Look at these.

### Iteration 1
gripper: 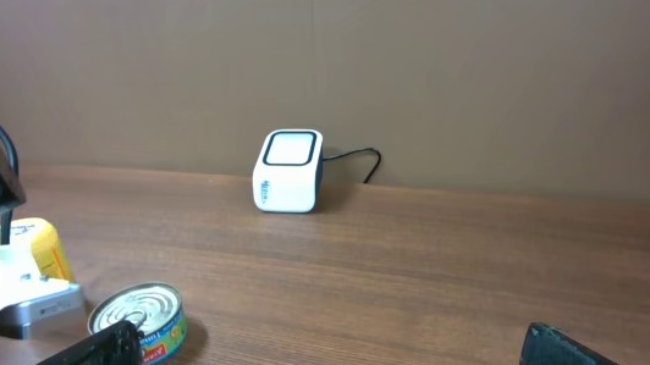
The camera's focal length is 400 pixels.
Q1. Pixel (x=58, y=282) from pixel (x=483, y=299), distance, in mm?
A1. About 350 mm.

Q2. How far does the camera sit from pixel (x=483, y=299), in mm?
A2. About 375 mm.

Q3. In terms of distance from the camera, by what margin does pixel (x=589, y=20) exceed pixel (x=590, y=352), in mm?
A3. Approximately 418 mm.

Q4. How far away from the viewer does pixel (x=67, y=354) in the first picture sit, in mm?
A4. 73 mm, roughly.


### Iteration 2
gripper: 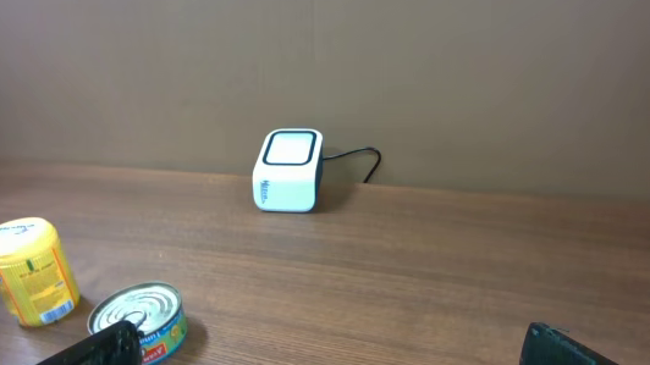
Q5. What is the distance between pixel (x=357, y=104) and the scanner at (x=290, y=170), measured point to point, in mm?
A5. They're about 157 mm apart.

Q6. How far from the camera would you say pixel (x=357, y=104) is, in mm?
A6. Close to 614 mm.

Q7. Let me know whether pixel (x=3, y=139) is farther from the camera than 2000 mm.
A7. Nope


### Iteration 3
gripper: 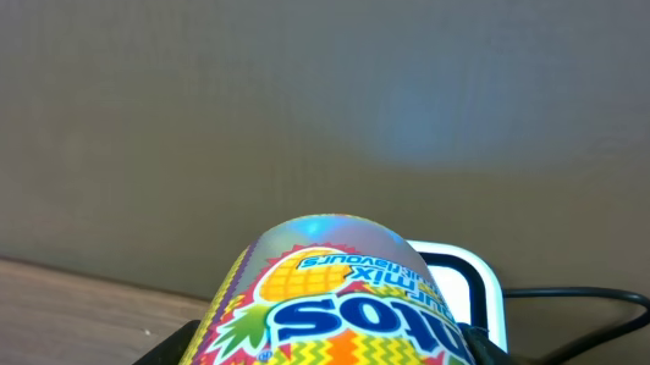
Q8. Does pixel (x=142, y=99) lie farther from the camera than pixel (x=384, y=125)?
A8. Yep

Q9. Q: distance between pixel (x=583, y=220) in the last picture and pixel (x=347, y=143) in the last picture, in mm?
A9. I'd say 121 mm.

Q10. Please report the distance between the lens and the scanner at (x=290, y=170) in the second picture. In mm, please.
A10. Its depth is about 549 mm.

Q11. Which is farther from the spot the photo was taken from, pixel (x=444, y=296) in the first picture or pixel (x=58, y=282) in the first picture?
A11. It would be pixel (x=444, y=296) in the first picture.

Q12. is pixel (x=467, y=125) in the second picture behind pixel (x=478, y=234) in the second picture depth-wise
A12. Yep

